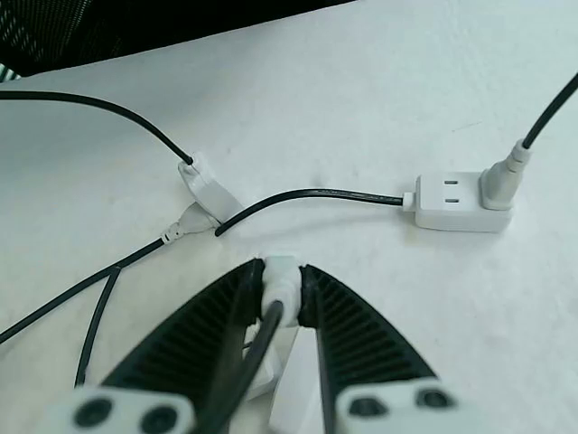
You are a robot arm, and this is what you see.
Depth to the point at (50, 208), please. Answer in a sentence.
In camera coordinates, the point at (50, 208) has a depth of 31.9 centimetres.
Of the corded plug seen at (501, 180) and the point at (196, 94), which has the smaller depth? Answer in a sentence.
Out of the corded plug seen at (501, 180) and the point at (196, 94), closest to the camera is the corded plug seen at (501, 180).
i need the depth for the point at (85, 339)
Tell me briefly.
The depth of the point at (85, 339) is 25.3 centimetres.
